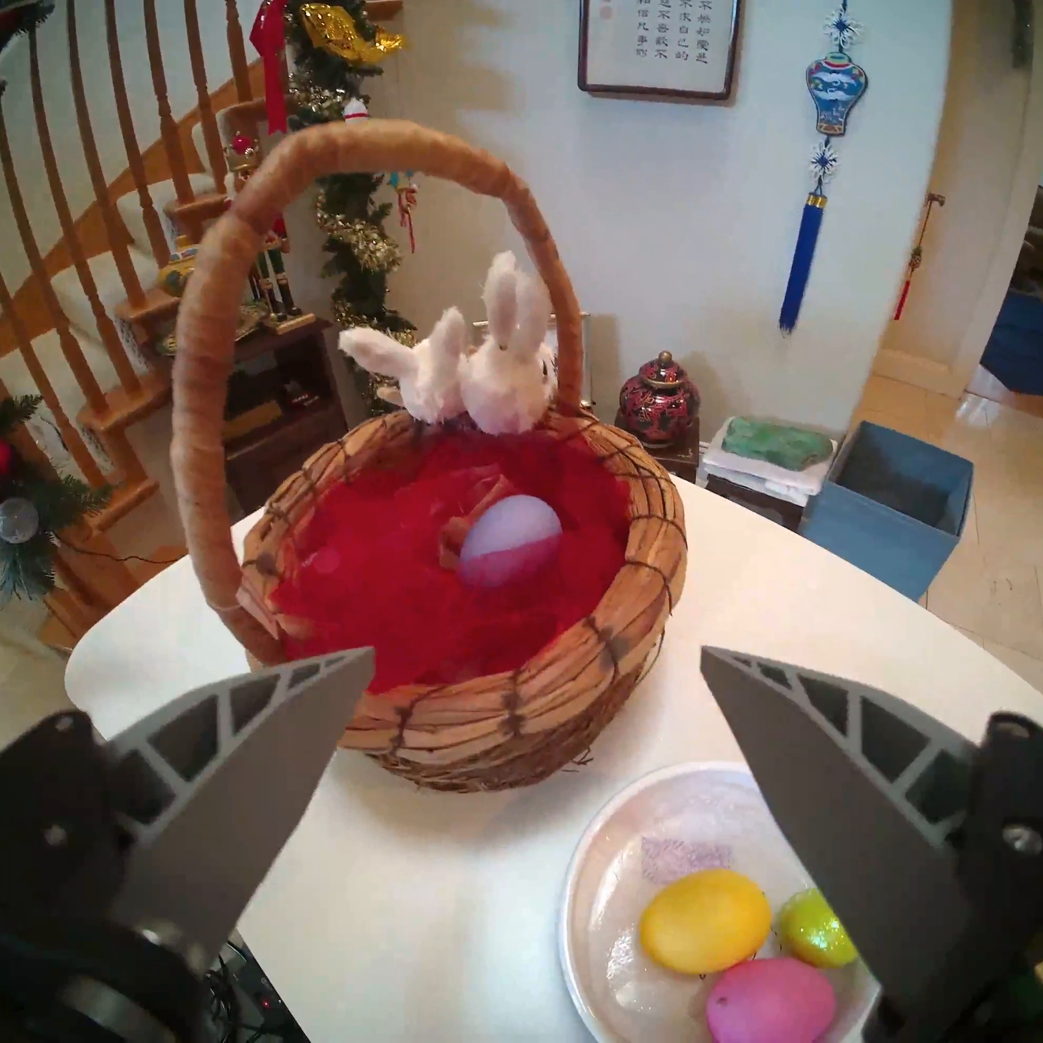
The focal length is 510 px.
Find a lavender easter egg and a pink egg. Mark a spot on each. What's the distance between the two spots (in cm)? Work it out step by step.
Lavender easter egg: pixel (512, 541), depth ~ 22.4 cm
Pink egg: pixel (764, 1001), depth ~ 15.2 cm
Difference in the image plane ~ 19.4 cm
Depth difference = 22.4 - 15.2 = 7.2 cm
Straight-line distance = sqrt(difference in the image plane**2 + depth difference**2) = sqrt(19.4**2 + 7.2**2) = 20.7 cm
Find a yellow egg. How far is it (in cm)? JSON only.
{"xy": [708, 921], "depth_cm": 17.9}
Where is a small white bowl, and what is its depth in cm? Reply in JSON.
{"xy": [629, 1001], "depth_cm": 18.5}
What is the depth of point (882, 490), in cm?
143.7
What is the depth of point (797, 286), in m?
1.214
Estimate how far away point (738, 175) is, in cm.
112.8
